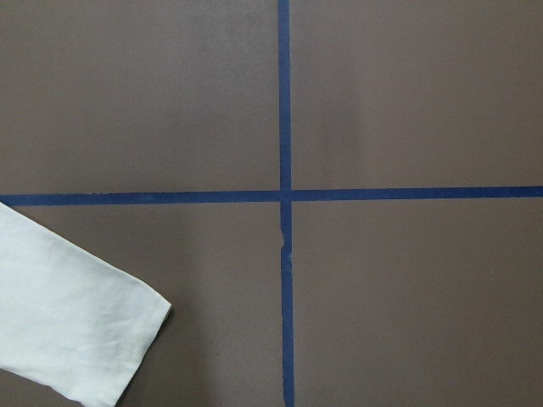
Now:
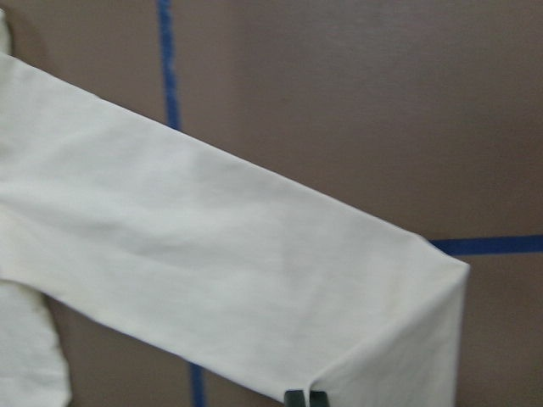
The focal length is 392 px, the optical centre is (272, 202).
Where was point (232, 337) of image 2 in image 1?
out of view
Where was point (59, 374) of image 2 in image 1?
out of view
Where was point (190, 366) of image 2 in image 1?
out of view
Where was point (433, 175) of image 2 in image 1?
[13, 149]
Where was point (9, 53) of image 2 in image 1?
out of view
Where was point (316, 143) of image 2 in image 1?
out of view
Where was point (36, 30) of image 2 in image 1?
out of view
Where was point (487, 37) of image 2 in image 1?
[54, 58]
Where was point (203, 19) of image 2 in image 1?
out of view
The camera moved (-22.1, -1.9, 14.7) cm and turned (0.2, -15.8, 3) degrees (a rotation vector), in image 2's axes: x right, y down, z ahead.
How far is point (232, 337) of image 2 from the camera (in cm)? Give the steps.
Match in image 1: out of view, so can't triangulate
Depth by eye: about 25.7 cm
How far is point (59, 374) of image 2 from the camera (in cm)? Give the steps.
Match in image 1: out of view, so can't triangulate
Depth by eye: about 29.0 cm
